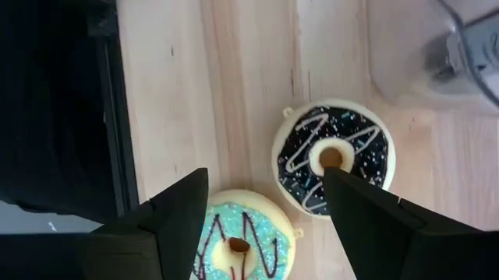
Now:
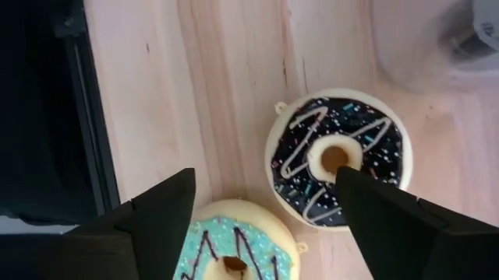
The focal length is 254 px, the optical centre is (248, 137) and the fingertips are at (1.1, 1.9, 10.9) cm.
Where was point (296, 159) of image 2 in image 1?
[299, 156]
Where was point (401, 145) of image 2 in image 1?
[387, 150]
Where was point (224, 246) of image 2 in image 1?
[232, 228]
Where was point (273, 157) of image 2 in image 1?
[279, 154]
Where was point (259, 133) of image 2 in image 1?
[267, 133]
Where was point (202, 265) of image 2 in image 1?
[212, 244]
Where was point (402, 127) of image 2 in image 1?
[388, 134]
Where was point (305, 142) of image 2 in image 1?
[307, 143]
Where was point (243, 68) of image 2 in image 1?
[256, 77]
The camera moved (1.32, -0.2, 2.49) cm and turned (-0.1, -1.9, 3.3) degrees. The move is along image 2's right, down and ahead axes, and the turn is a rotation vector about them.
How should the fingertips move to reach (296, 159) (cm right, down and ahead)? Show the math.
In image 1: (299, 156)
Lens distortion: small
Corrected for the turn = (299, 156) rotated by (0.1, 1.9, -3.3) degrees = (309, 152)
Shift in x = 309 - 296 = 13 px
Pixels from centre = 309 - 248 = 61 px
Depth = (focal length * move right - pixels from centre * move ahead) / shift = (254 * 1.32 - 61 * 2.49) / 13 = (335.28 - 151.89) / 13 = 183.39 / 13 = 14.1 cm
Right of the camera = (x - centre x) * depth / focal length = (296 - 248) * 14.1 / 254 = 2.7 cm
Down from the camera = (y - centre y) * depth / focal length = (159 - 137) * 14.1 / 254 = 1.2 cm
Offset = (right, down, depth) - fingertips = (2.7, 1.2, 14.1) - (1.1, 1.9, 10.9) = (1.6, -0.7, 3.2) cm
Between the fingers? no
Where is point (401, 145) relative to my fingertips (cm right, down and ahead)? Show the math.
In image 1: (387, 150)
Lens distortion: small
Corrected for the turn = (387, 150) rotated by (0.1, 1.9, -3.3) degrees = (399, 141)
Shift in y = 141 - 145 = -4 px, too small to triangulate
Depth ≈ 13.1 cm
Right of the camera = (x - centre x) * depth / focal length = (401 - 248) * 13.1 / 254 = 7.9 cm
Down from the camera = (y - centre y) * depth / focal length = (145 - 137) * 13.1 / 254 = 0.4 cm
Offset = (right, down, depth) - fingertips = (7.9, 0.4, 13.1) - (1.1, 1.9, 10.9) = (6.8, -1.5, 2.2) cm
Between the fingers? no
